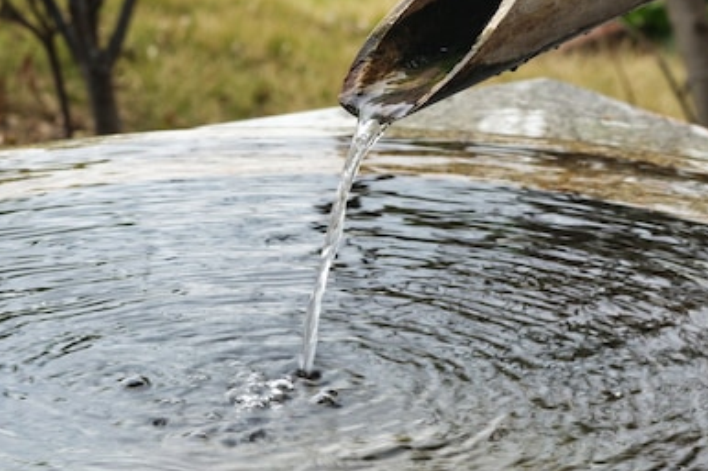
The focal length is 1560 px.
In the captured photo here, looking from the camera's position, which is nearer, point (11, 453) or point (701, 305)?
point (11, 453)

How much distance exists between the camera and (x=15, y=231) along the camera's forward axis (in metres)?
3.41

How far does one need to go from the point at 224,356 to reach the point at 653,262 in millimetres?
926

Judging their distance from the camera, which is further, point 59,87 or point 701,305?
point 59,87

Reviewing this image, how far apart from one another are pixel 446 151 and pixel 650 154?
1.65 ft

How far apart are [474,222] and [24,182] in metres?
1.05

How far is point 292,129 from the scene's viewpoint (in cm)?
408

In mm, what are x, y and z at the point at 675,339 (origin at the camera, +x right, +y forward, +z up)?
(593, 2891, -193)

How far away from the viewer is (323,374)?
2.87 meters

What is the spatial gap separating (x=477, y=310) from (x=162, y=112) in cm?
613

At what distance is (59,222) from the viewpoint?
11.4ft

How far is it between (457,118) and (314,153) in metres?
0.52

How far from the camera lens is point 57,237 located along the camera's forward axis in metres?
3.41

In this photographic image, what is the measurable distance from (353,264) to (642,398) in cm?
92

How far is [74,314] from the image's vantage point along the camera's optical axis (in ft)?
10.1

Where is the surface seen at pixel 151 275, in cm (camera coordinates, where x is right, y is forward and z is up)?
(-43, 328, -8)

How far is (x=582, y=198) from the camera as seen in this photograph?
11.7ft

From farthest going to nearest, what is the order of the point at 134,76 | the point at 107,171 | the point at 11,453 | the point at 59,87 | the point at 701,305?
1. the point at 134,76
2. the point at 59,87
3. the point at 107,171
4. the point at 701,305
5. the point at 11,453

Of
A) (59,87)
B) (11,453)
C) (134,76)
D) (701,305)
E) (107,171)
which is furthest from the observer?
(134,76)

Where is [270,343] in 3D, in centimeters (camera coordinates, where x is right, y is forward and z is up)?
(-16, 303, -21)

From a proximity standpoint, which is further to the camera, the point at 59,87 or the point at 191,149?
the point at 59,87

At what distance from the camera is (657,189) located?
3.59 meters

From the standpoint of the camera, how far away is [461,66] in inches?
90.8
